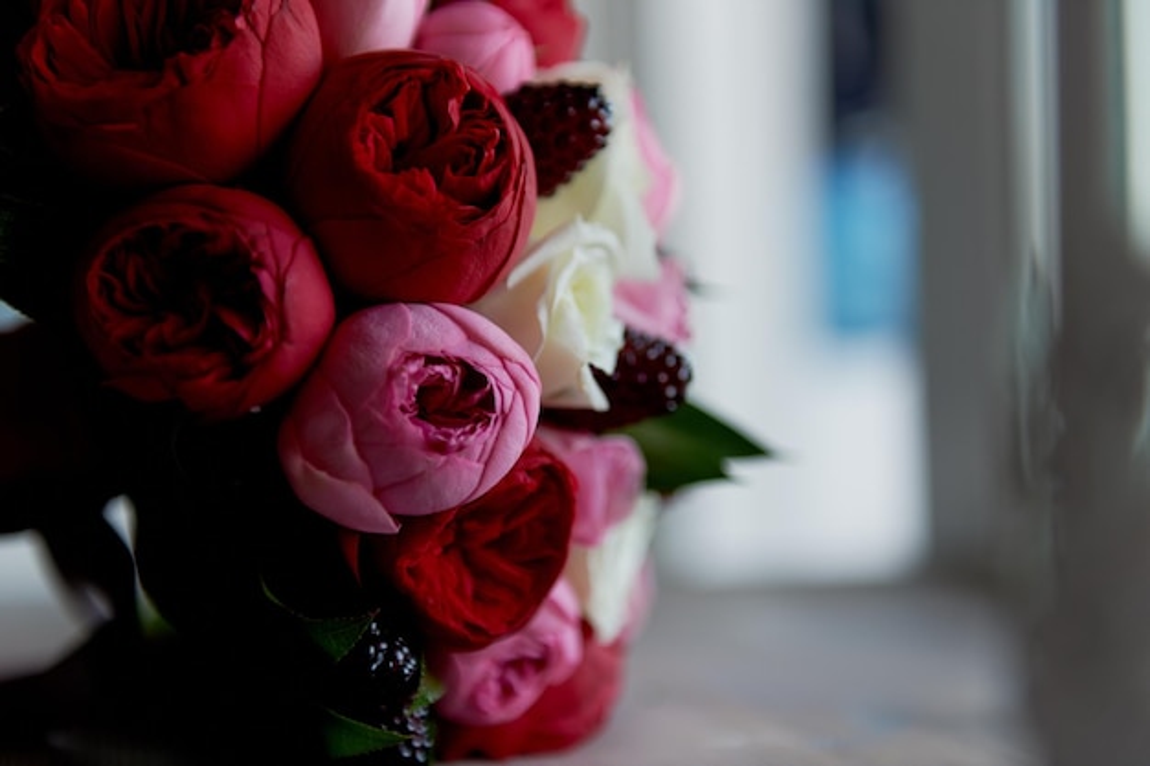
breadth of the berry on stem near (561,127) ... 2 cm
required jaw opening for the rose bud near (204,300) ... 4 cm
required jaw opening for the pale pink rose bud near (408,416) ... 5 cm
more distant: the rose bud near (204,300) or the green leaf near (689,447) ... the green leaf
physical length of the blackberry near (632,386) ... 3 cm
